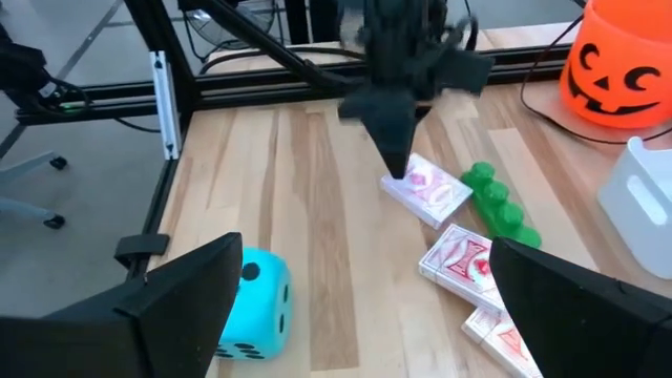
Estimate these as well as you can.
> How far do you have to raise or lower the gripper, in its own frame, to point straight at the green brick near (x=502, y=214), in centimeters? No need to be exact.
Down 10 centimeters
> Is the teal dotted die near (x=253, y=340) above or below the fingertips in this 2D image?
Below
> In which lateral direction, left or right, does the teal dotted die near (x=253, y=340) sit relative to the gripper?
Left
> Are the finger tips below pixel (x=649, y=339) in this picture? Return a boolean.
False
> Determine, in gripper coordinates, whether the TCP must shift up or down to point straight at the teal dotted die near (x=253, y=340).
Down
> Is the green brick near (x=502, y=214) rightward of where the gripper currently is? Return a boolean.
True
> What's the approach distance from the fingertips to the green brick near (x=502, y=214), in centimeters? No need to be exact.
Around 24 centimeters
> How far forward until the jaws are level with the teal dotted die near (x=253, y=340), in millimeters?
Around 117 millimeters
